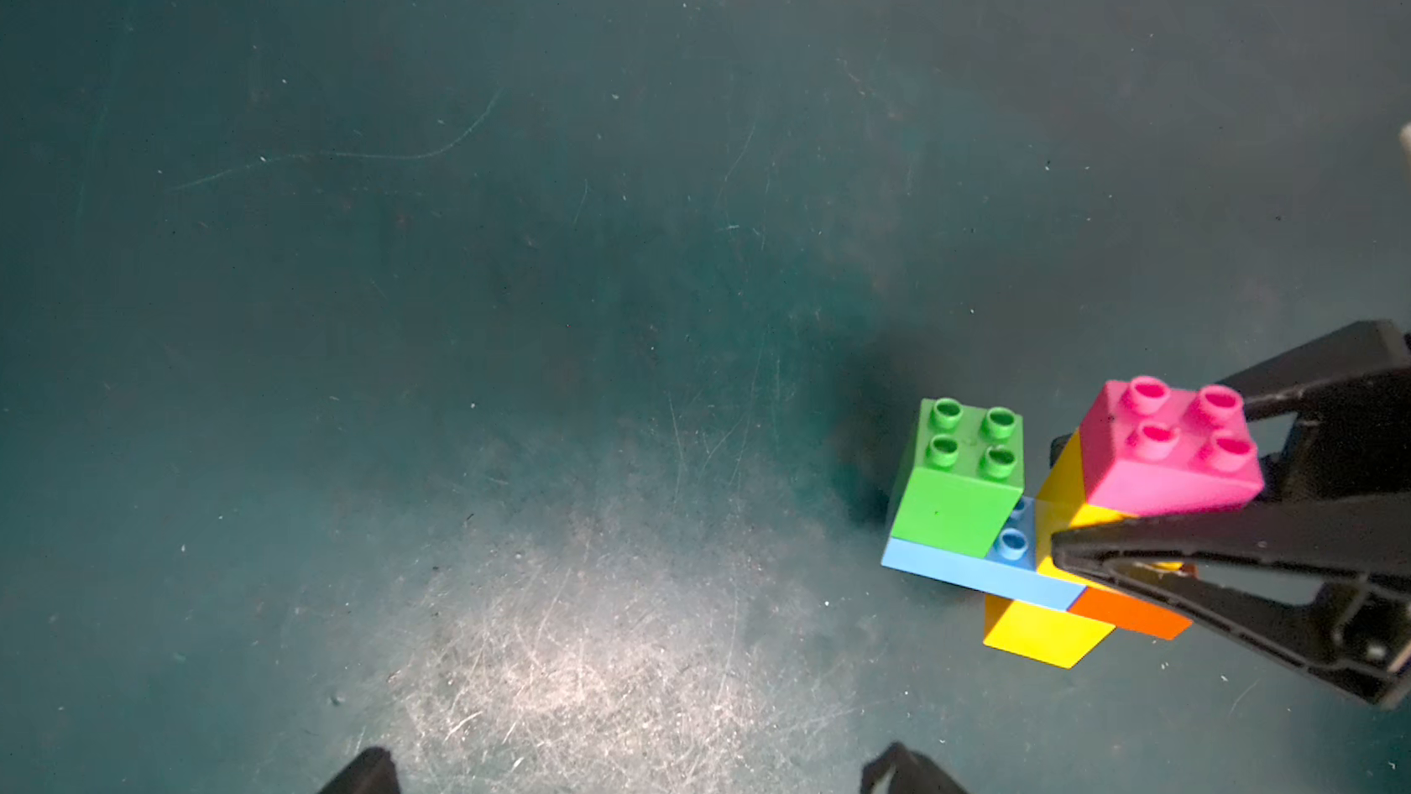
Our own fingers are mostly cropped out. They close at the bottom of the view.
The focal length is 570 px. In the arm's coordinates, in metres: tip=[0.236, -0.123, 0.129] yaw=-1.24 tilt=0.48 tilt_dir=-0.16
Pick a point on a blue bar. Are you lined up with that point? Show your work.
Blue bar: at (969, 573)
Going straight down, the gripper lands at: (566, 601)
Error right in the picture ~ 0.140 m
Error up in the picture ~ 0.010 m
Picture right, in the arm's axes = (cos(yaw), sin(yaw)) = (cos(-1.24), sin(-1.24)) = (0.325, -0.946)
Picture up, in the arm's axes = (-sin(yaw), cos(yaw)) = (0.946, 0.325)
Move = error right * picture right + error up * picture up = 0.140 * (0.325, -0.946) + 0.010 * (0.946, 0.325) = (0.055, -0.129) m
Target = tip + move = (0.236, -0.123) + (0.055, -0.129) = (0.291, -0.252) m
Distance to move = sqrt(0.055**2 + (-0.129)**2) = 0.140 m
Lined up (within 0.02 m)? 0.140 >= 0.02, so no
